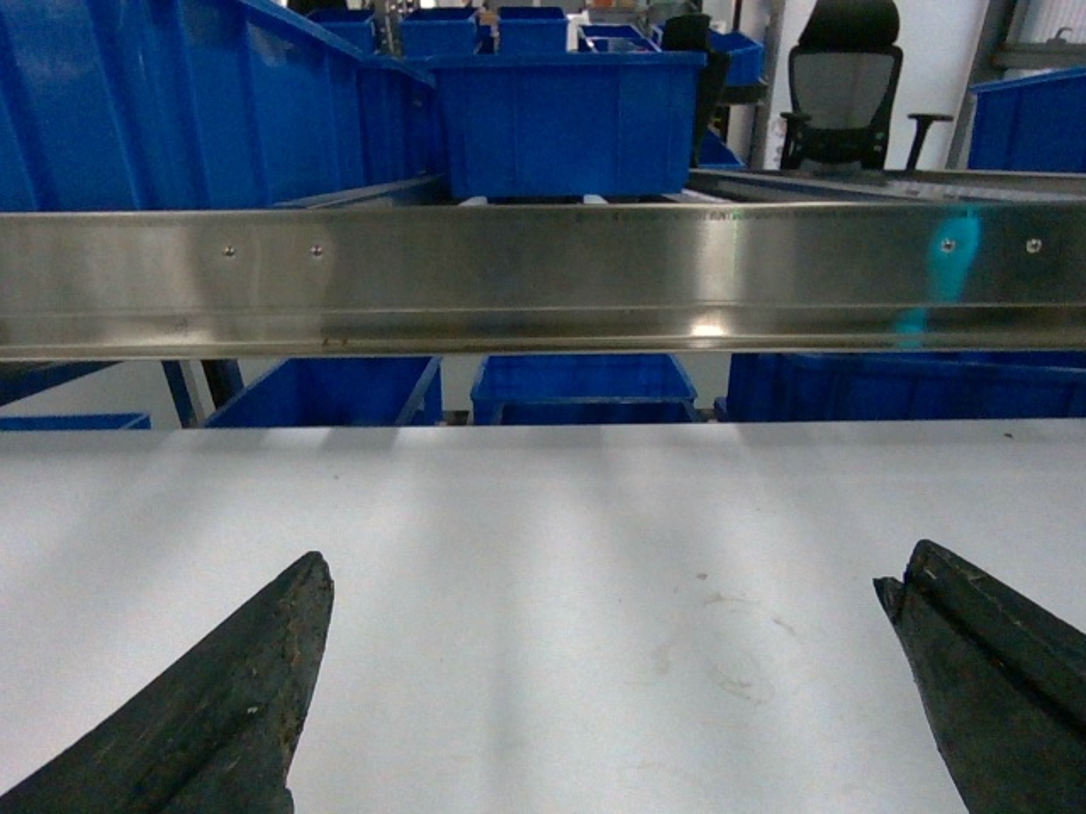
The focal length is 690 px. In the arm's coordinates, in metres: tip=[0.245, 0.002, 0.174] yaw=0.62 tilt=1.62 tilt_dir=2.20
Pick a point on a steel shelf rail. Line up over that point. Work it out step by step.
Steel shelf rail: pixel (545, 280)
Where the gripper would land: below the image
Error right in the image ≈ -0.020 m
Error up in the image ≈ 0.370 m
Image right, in the arm's axes = (cos(yaw), sin(yaw)) = (cos(0.62), sin(0.62)) = (0.814, 0.581)
Image up, in the arm's axes = (-sin(yaw), cos(yaw)) = (-0.581, 0.814)
Move = error right * image right + error up * image up = -0.020 * (0.814, 0.581) + 0.370 * (-0.581, 0.814) = (-0.231, 0.290) m
New position = tip + move = (0.245, 0.002) + (-0.231, 0.290) = (0.014, 0.292) m
Distance to move = sqrt((-0.231)^2 + 0.290^2) = 0.371 m
Lined up before moving (within 0.02 m)? 0.371 >= 0.02, so no
